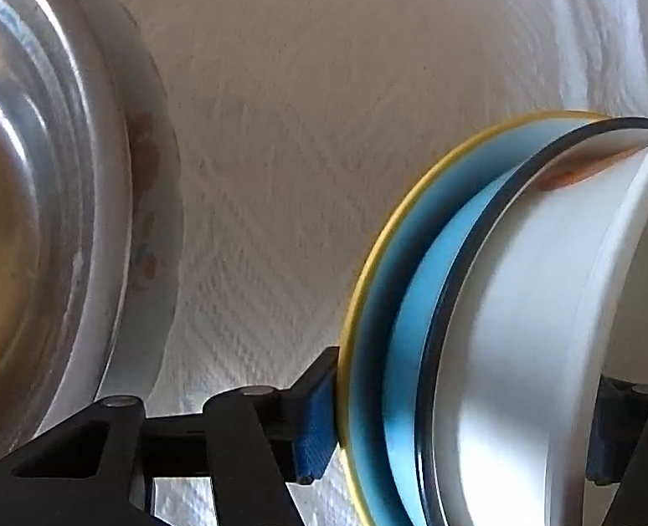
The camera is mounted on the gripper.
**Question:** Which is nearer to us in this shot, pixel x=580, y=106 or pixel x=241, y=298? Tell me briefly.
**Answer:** Going with pixel x=241, y=298.

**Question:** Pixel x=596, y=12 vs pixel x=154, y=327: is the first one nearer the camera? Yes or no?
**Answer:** No.

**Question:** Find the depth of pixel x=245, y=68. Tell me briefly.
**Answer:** About 0.207 metres.

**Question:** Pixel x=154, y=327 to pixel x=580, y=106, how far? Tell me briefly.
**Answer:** approx 0.191 metres

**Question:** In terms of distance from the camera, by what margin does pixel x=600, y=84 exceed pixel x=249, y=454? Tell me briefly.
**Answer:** 0.161 metres, approximately.

